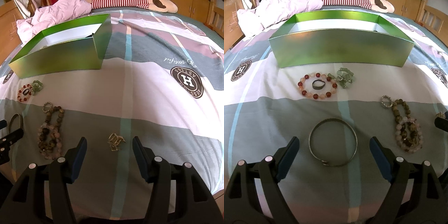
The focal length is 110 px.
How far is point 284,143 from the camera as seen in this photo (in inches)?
4.82

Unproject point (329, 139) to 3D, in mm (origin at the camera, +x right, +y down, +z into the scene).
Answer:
(-8, 34, 127)

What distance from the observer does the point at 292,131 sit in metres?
0.130

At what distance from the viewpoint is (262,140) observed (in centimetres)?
12.2

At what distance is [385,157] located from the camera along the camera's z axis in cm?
7.5

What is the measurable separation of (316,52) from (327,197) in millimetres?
218

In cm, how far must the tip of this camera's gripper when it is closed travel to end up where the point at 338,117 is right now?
2.8

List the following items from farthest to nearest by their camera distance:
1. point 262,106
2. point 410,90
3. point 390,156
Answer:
1. point 410,90
2. point 262,106
3. point 390,156

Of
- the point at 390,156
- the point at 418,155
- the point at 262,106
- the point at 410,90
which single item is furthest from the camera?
the point at 410,90

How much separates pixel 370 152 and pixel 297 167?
91 millimetres

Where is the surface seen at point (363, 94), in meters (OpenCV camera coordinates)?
(0.042, -0.026, 0.157)

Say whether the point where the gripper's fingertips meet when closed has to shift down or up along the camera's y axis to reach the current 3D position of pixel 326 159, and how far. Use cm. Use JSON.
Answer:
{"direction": "down", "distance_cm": 2.5}

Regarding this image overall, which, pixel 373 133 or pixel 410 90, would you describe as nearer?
pixel 373 133

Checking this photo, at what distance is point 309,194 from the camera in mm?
96

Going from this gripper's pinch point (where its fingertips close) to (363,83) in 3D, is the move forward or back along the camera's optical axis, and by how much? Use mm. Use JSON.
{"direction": "forward", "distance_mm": 36}

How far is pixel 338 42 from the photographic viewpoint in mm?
147

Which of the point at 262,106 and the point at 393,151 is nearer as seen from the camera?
the point at 393,151

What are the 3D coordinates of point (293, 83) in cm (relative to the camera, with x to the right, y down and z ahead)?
(-7.2, -4.9, 16.4)

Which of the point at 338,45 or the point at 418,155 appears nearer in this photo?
the point at 418,155

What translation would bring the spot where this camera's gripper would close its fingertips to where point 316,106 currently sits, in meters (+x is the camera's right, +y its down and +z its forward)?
(-0.025, -0.039, 0.015)

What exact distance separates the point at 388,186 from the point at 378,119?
9.5cm

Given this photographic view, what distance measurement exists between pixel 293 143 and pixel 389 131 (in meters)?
0.123

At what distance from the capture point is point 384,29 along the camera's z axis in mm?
216

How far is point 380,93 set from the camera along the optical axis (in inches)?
6.28

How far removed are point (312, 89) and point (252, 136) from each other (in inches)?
4.81

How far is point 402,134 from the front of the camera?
0.126 metres

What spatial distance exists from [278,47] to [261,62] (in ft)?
0.360
